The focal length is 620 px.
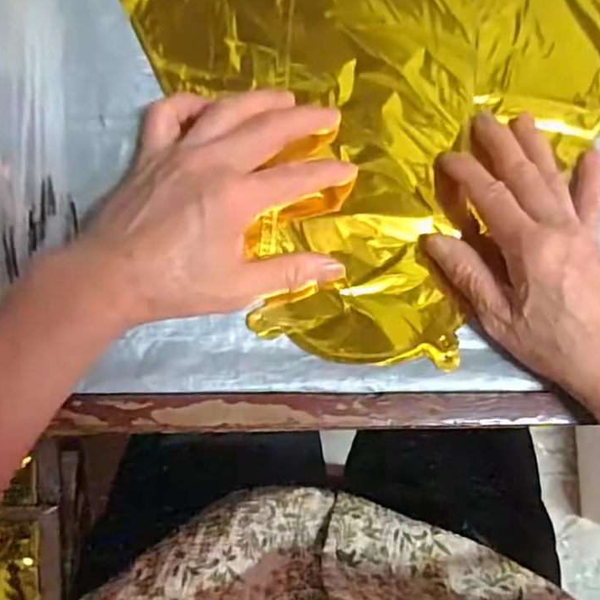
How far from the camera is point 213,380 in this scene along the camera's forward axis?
0.36 meters

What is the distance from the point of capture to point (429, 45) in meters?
0.41

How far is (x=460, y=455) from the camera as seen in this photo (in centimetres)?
57.9

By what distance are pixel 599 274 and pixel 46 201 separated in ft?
1.03

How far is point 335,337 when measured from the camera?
370mm

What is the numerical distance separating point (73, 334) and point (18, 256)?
7.7cm

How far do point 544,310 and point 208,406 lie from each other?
0.19 meters

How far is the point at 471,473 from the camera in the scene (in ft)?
1.88

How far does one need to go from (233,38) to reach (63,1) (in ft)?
0.33

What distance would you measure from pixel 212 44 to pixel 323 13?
75 millimetres

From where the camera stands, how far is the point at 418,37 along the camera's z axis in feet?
1.33

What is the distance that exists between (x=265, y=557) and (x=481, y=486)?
293mm

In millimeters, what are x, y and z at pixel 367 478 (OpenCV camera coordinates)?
(68, 179, 592)

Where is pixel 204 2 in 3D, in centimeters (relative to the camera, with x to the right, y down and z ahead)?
(-5.7, -18.0, 40.3)

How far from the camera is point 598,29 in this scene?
0.41 metres

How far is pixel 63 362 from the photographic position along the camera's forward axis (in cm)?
30.6

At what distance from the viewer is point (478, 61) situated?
41.1cm

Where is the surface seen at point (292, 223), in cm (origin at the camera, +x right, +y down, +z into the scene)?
(-0.4, -4.4, 38.7)
